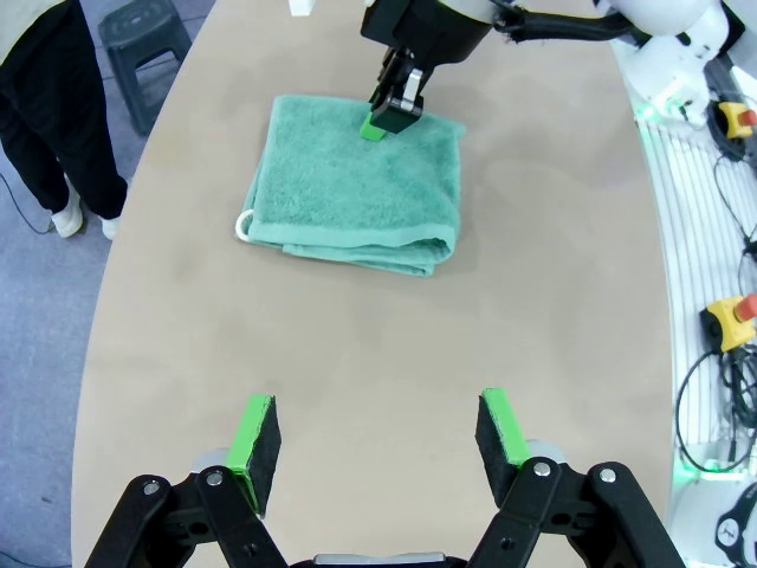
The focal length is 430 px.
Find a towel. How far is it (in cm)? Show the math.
Pixel: (344, 195)
Edge pixels: (259, 165), (459, 204)
Apparent size = √((459 − 259)² + (204 − 165)²) = 204 px
Actual size ≈ 19.2 cm
Distance from the camera = focal length × actual size / apparent size = 430 × 19.2 / 204 = 40.5 cm
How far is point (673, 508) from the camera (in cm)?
46.8
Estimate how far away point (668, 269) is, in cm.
58.4
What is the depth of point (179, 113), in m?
0.42
